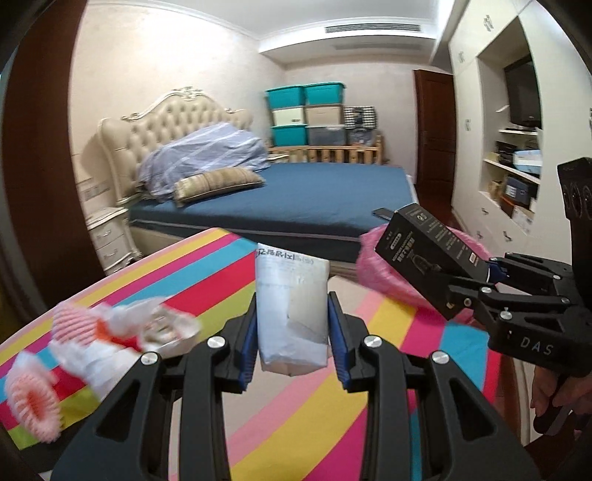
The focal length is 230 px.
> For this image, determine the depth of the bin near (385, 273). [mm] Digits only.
289
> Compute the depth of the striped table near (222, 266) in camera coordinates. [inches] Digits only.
14.4
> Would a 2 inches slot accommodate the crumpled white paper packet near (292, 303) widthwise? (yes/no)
yes
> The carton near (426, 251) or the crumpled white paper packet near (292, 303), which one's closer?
crumpled white paper packet
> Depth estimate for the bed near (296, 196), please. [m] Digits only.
1.165
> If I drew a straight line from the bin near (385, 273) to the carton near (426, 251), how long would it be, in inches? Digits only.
6.2
